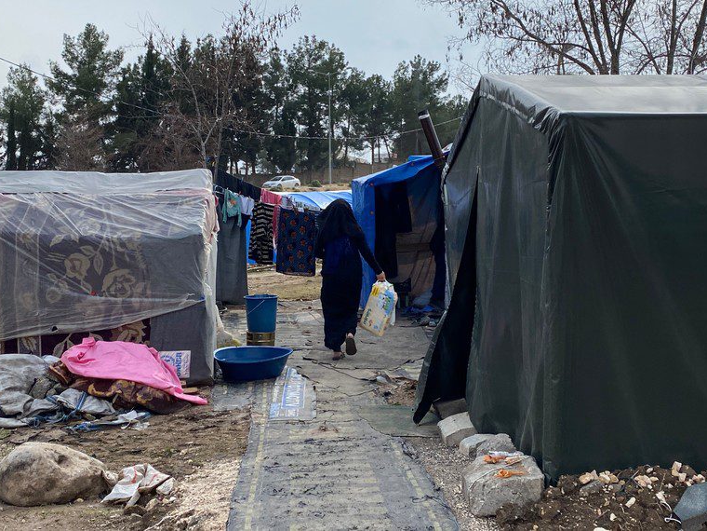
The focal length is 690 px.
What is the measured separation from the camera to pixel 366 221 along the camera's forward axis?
10.6 metres

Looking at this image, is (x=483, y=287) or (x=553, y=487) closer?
(x=553, y=487)

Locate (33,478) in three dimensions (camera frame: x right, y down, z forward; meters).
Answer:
(-1.77, 1.18, 3.80)

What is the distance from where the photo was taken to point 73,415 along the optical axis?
5.43 metres

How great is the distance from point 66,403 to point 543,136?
164 inches

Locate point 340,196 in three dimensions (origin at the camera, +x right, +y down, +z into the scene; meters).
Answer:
(-0.33, -1.70, 16.86)

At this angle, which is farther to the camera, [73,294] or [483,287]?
[73,294]

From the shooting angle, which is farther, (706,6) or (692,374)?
(706,6)

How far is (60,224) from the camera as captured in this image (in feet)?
21.1

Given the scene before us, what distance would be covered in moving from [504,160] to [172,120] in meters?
22.6

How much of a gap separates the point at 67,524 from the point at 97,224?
3.53 metres

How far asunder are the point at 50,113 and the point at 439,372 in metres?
37.3

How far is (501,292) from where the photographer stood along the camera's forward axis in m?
4.35

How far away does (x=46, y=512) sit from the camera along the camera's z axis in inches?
147

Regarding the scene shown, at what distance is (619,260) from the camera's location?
135 inches

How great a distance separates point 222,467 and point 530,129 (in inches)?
109

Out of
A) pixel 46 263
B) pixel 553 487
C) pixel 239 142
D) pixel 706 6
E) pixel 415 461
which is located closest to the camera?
pixel 553 487

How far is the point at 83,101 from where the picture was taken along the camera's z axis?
113 ft

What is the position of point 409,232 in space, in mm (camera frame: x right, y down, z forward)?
(902, -530, 11040)

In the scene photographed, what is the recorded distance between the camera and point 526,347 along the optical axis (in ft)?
12.7

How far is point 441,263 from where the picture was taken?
11.2 meters

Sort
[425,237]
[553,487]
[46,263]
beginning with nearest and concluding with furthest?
[553,487]
[46,263]
[425,237]

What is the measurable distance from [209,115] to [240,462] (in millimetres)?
22096
